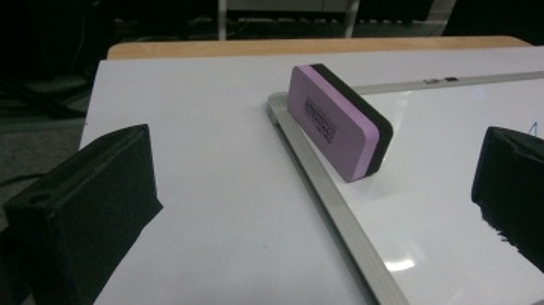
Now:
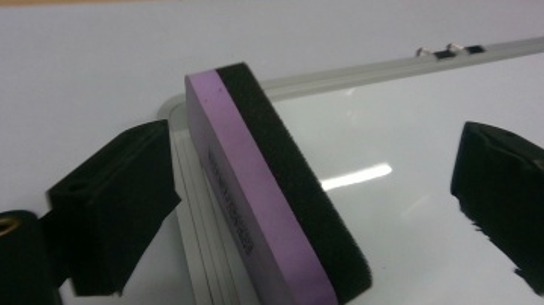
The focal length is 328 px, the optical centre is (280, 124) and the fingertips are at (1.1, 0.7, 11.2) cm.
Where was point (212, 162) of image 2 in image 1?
[308, 105]
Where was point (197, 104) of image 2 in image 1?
[300, 76]
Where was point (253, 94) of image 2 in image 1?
[330, 74]
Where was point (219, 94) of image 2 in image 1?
[313, 72]
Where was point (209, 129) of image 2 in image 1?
[309, 83]
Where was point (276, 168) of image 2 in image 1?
[347, 96]
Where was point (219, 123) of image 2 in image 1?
[316, 79]
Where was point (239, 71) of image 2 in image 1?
[320, 65]
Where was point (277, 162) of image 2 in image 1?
[347, 95]
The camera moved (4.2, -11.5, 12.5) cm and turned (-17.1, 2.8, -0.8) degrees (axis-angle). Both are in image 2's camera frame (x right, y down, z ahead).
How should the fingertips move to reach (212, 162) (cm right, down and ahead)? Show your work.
Same point in image 1: (308, 105)
Lens distortion: small
With the camera's turn undone = (308, 105) rotated by (17.1, -2.8, 0.8) degrees = (294, 2)
Shift in y = 2 − 162 = -160 px
Pixels from centre = 2 − 124 = -122 px
Depth = (focal length × move down − pixels from centre × move ahead) ÷ shift = (328 × (-11.5) − (-122) × 12.5) ÷ (-160) = (-3772 − (-1525)) ÷ (-160) = -2247 ÷ (-160) = 14.0 cm
Right of the camera = (x − centre x) × depth ÷ focal length = (212 − 280) × 14.0 ÷ 328 = -2.9 cm
Down from the camera = (y − centre y) × depth ÷ focal length = (162 − 124) × 14.0 ÷ 328 = 1.6 cm
Offset = (right, down, depth) − fingertips = (-2.9, 1.6, 14.0) − (1.1, 0.7, 11.2) = (-4.0, 0.9, 2.8) cm
If I closed now, would that point be between the fingertips? no
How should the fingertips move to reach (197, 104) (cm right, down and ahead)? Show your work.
Same point in image 1: (300, 76)
Lens distortion: small
With the camera's turn undone = (300, 76) rotated by (17.1, -2.8, 0.8) degrees = (286, -32)
Shift in y = -32 − 104 = -136 px
Pixels from centre = -32 − 124 = -156 px
Depth = (focal length × move down − pixels from centre × move ahead) ÷ shift = (328 × (-11.5) − (-156) × 12.5) ÷ (-136) = (-3772 − (-1950)) ÷ (-136) = -1822 ÷ (-136) = 13.4 cm
Right of the camera = (x − centre x) × depth ÷ focal length = (197 − 280) × 13.4 ÷ 328 = -3.4 cm
Down from the camera = (y − centre y) × depth ÷ focal length = (104 − 124) × 13.4 ÷ 328 = -0.8 cm
Offset = (right, down, depth) − fingertips = (-3.4, -0.8, 13.4) − (1.1, 0.7, 11.2) = (-4.5, -1.5, 2.2) cm
If I closed now, would that point be between the fingertips? no
